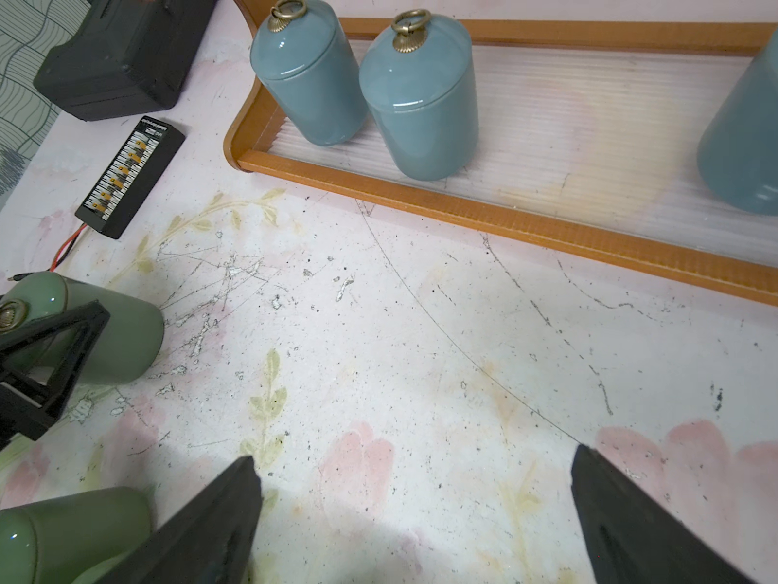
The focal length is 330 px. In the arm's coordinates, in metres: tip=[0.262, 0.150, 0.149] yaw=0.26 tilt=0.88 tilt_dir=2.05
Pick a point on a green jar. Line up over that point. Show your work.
Green jar: pixel (40, 542)
Going straight down, the gripper lands at: (466, 449)
Offset right in the picture ≈ -0.255 m
Offset up in the picture ≈ -0.050 m
Picture right, in the arm's axes = (cos(yaw), sin(yaw)) = (cos(0.26), sin(0.26)) = (0.966, 0.257)
Picture up, in the arm's axes = (-sin(yaw), cos(yaw)) = (-0.257, 0.966)
Move = offset right * picture right + offset up * picture up = -0.255 * (0.966, 0.257) + (-0.050) * (-0.257, 0.966) = (-0.233, -0.114) m
Goal = tip + move = (0.262, 0.150) + (-0.233, -0.114) = (0.029, 0.036) m
Distance to move = sqrt((-0.233)^2 + (-0.114)^2) = 0.259 m
Lined up to begin with (within 0.02 m)? 0.259 >= 0.02, so no
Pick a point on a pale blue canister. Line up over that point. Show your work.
Pale blue canister: pixel (302, 59)
Going straight down, the gripper lands at: (466, 449)
Offset right in the picture ≈ -0.094 m
Offset up in the picture ≈ 0.241 m
Picture right, in the arm's axes = (cos(yaw), sin(yaw)) = (cos(0.26), sin(0.26)) = (0.966, 0.257)
Picture up, in the arm's axes = (-sin(yaw), cos(yaw)) = (-0.257, 0.966)
Move = offset right * picture right + offset up * picture up = -0.094 * (0.966, 0.257) + 0.241 * (-0.257, 0.966) = (-0.153, 0.209) m
Goal = tip + move = (0.262, 0.150) + (-0.153, 0.209) = (0.109, 0.359) m
Distance to move = sqrt((-0.153)^2 + 0.209^2) = 0.259 m
Lined up to begin with (within 0.02 m)? 0.259 >= 0.02, so no
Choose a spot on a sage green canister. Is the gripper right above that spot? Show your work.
Sage green canister: pixel (46, 293)
Going straight down, the gripper lands at: (466, 449)
Offset right in the picture ≈ -0.307 m
Offset up in the picture ≈ 0.098 m
Picture right, in the arm's axes = (cos(yaw), sin(yaw)) = (cos(0.26), sin(0.26)) = (0.966, 0.257)
Picture up, in the arm's axes = (-sin(yaw), cos(yaw)) = (-0.257, 0.966)
Move = offset right * picture right + offset up * picture up = -0.307 * (0.966, 0.257) + 0.098 * (-0.257, 0.966) = (-0.322, 0.016) m
Goal = tip + move = (0.262, 0.150) + (-0.322, 0.016) = (-0.060, 0.166) m
Distance to move = sqrt((-0.322)^2 + 0.016^2) = 0.322 m
Lined up (within 0.02 m)? 0.322 >= 0.02, so no
